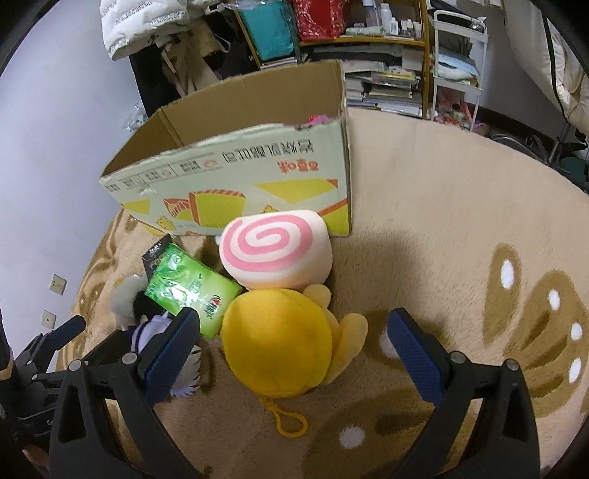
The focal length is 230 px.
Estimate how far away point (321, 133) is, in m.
0.109
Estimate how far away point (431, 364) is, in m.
0.062
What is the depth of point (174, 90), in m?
0.704
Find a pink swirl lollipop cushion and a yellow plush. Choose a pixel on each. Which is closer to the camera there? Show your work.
Pink swirl lollipop cushion: at (281, 248), depth ≈ 14.8 cm
Yellow plush: at (285, 345), depth ≈ 12.1 cm
Comparison: 12.1 < 14.8
Closer: yellow plush
